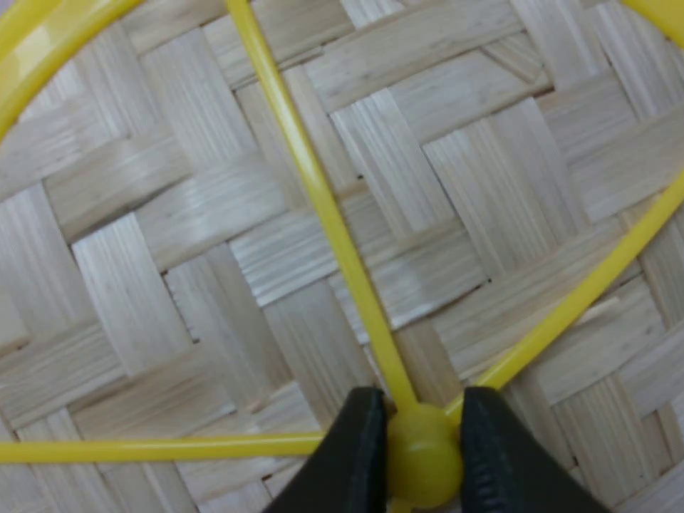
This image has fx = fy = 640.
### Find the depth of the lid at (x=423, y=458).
0.106 m

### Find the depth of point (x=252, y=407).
0.126 m

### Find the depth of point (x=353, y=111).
0.126 m

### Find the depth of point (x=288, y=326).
0.125 m

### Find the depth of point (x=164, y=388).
0.127 m

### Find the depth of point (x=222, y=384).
0.126 m

